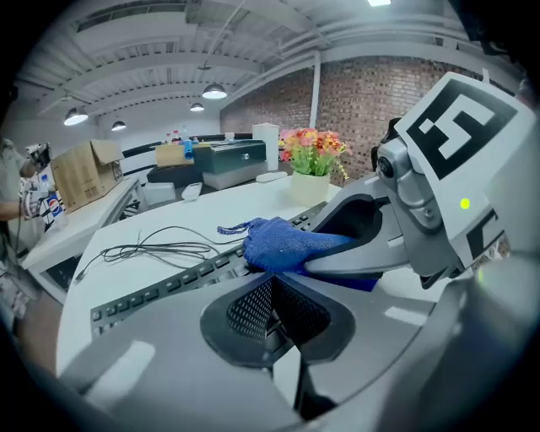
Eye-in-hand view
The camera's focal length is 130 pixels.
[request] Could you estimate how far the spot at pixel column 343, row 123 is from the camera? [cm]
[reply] The spot at pixel column 343, row 123 sits about 153.0 centimetres away.
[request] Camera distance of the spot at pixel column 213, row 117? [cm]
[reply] 419.9 centimetres from the camera.
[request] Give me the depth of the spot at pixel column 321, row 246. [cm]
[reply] It's 11.7 centimetres away.
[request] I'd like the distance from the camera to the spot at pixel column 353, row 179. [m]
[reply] It's roughly 1.730 metres from the lens.
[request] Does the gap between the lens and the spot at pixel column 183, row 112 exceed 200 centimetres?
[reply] yes
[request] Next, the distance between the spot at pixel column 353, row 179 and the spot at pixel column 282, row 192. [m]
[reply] Roughly 1.879 metres.
